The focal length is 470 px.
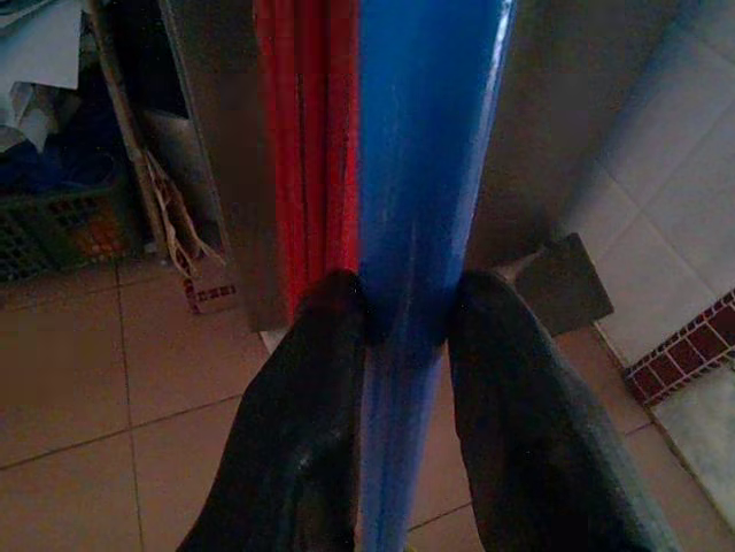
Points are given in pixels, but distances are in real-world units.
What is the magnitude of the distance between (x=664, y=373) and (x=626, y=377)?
0.085 metres

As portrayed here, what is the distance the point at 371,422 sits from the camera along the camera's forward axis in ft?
0.380

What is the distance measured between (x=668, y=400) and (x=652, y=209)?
0.322 meters

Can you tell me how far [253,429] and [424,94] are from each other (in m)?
0.051

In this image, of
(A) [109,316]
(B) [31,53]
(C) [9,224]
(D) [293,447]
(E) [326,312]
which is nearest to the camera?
(D) [293,447]

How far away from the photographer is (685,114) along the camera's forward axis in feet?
2.105

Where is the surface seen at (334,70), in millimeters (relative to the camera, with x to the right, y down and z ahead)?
(-6, -35, 80)

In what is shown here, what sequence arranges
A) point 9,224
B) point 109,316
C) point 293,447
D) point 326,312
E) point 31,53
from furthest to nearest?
point 109,316
point 9,224
point 31,53
point 326,312
point 293,447

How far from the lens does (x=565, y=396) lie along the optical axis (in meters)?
0.062

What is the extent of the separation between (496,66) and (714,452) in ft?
3.176

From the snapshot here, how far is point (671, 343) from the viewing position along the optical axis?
0.735 m

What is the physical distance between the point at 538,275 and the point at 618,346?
0.191 metres

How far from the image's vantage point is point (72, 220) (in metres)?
0.730

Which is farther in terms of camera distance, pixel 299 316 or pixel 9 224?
pixel 9 224

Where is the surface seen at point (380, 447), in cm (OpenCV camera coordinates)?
(0.2, 4.6, 12.1)

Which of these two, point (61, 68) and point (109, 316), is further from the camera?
point (109, 316)

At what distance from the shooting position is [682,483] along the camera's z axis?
2.464 feet

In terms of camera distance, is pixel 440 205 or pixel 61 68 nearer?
pixel 440 205

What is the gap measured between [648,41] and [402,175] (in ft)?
2.193

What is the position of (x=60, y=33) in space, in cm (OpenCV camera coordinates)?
(-35.2, -26.7, 51.8)

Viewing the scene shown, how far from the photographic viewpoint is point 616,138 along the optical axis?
732 mm

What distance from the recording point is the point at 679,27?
2.004ft

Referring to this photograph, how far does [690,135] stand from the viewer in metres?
0.642
